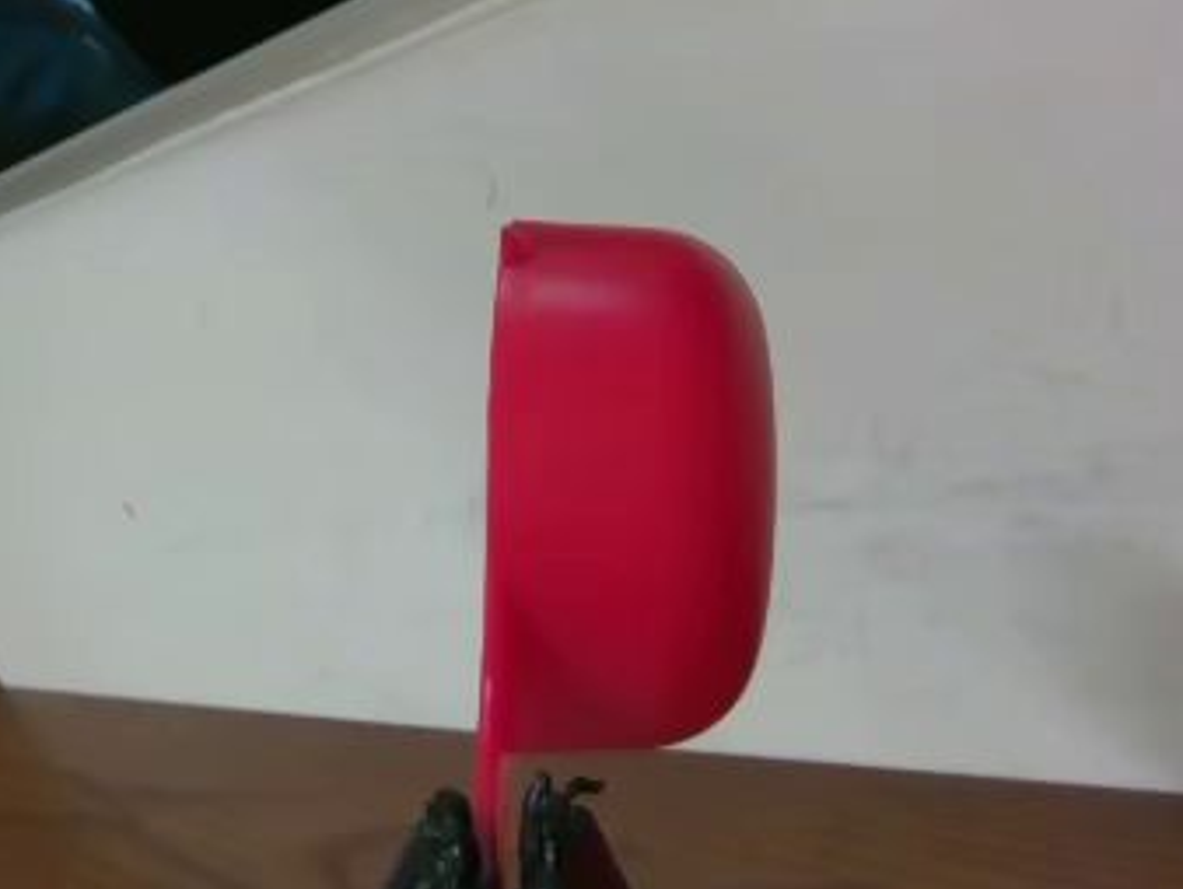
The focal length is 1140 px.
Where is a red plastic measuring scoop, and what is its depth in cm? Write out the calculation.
Location: (631, 400)
Edges: (621, 748), (639, 230)
Apparent size = √((639 − 621)² + (748 − 230)²) = 518 px
Physical size ≈ 4.6 cm
Depth = focal length × physical size ÷ apparent size = 1140 × 4.6 ÷ 518 = 10.1 cm
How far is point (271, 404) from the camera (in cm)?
60.1
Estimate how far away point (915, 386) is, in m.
0.401
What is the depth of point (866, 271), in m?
0.389
